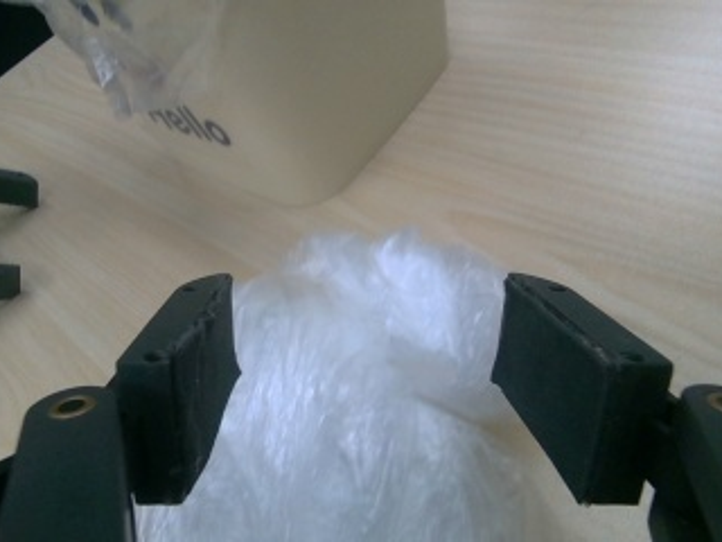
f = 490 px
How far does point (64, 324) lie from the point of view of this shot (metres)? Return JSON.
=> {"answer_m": 0.245}
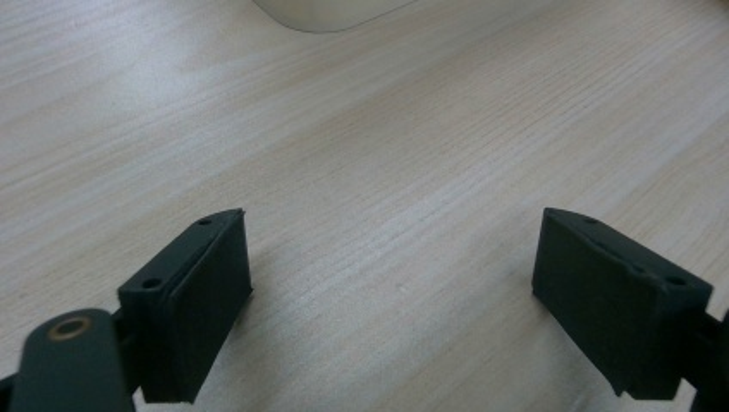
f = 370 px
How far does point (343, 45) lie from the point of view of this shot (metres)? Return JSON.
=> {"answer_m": 0.156}
